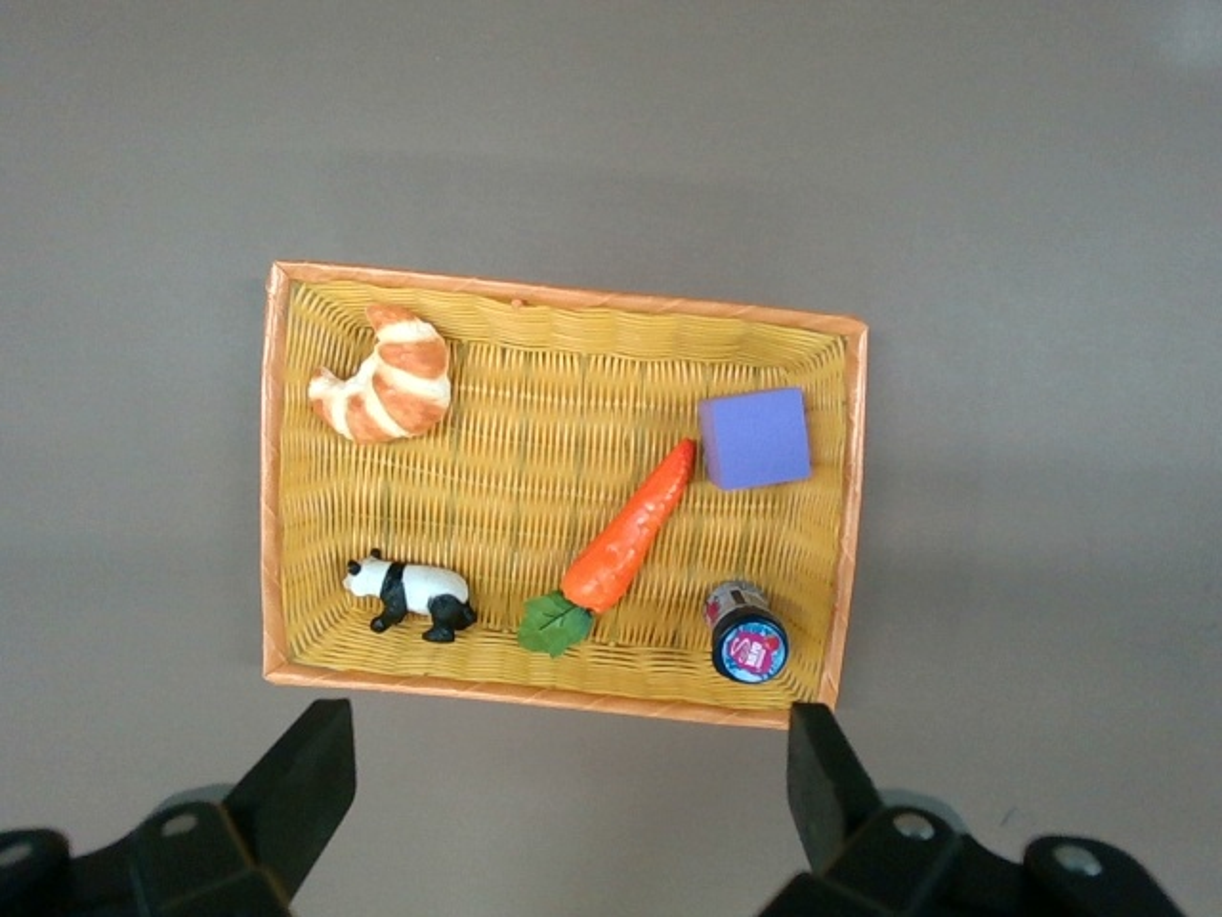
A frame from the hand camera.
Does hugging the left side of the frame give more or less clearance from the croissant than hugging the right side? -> less
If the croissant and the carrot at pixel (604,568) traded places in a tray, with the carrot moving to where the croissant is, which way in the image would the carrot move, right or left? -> left
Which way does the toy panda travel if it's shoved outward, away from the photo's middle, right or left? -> left
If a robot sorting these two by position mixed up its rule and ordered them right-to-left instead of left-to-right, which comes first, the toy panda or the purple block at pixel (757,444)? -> the purple block
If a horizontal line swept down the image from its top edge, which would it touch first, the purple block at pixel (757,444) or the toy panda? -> the purple block
